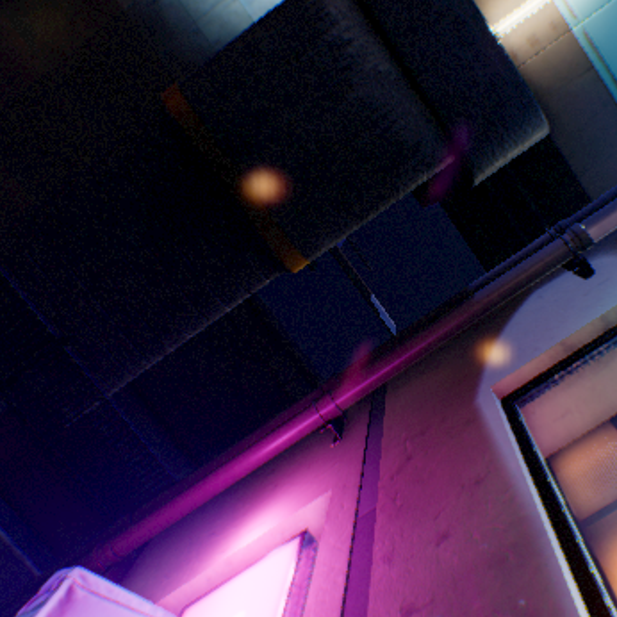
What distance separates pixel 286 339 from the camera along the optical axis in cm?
2145

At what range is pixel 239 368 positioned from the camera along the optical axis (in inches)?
876

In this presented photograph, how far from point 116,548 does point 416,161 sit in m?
6.06

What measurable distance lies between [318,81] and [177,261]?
11.5ft

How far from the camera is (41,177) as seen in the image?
63.9 feet

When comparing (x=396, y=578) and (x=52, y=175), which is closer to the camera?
(x=396, y=578)

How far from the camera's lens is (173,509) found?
18.0 ft

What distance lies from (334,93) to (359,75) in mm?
442

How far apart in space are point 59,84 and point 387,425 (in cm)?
1808

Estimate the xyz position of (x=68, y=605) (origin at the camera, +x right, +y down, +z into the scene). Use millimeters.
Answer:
(-1655, 2106, 4503)

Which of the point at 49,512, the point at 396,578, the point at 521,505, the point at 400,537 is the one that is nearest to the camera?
the point at 521,505

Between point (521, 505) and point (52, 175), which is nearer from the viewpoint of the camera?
point (521, 505)

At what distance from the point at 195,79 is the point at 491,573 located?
8045 millimetres

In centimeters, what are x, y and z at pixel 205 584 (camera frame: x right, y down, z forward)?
(-73, 207, 459)

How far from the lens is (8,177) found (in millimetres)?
19666

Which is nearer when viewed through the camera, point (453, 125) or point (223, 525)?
point (223, 525)

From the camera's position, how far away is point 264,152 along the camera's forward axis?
28.1 ft

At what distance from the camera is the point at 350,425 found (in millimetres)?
5181

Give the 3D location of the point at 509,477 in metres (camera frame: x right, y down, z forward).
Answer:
(1.03, 0.85, 2.81)

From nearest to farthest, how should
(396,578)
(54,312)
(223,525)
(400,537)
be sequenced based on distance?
1. (396,578)
2. (400,537)
3. (223,525)
4. (54,312)

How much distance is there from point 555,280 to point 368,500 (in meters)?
2.56

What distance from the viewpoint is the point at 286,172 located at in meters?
8.59

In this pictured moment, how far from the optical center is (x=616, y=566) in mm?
2686
